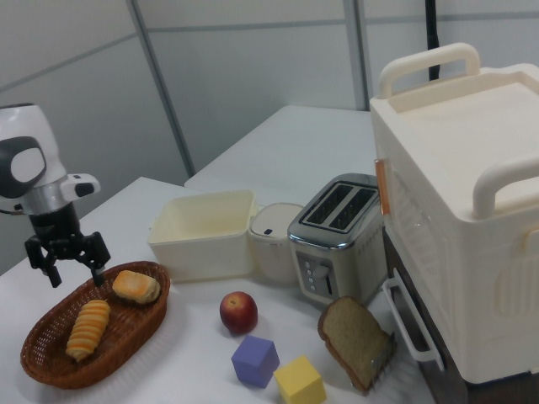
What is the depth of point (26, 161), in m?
0.774
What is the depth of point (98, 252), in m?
0.913
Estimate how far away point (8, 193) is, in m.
0.760
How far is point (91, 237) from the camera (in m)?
0.905
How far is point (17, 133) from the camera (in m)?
0.787
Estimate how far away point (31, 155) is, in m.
0.783
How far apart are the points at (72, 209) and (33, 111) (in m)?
0.182
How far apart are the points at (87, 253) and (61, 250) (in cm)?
4.4
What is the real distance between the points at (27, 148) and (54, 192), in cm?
10.6
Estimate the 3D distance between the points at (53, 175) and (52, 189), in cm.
2.4
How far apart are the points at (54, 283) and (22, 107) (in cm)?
34.2
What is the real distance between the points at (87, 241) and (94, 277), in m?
0.075
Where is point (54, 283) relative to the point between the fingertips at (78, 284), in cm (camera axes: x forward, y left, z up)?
-0.2, 4.5, 0.4
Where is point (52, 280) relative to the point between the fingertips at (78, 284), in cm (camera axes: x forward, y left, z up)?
-0.5, 4.7, 0.9
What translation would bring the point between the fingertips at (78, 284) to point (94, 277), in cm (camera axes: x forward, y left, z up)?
-3.0, -4.1, 1.9
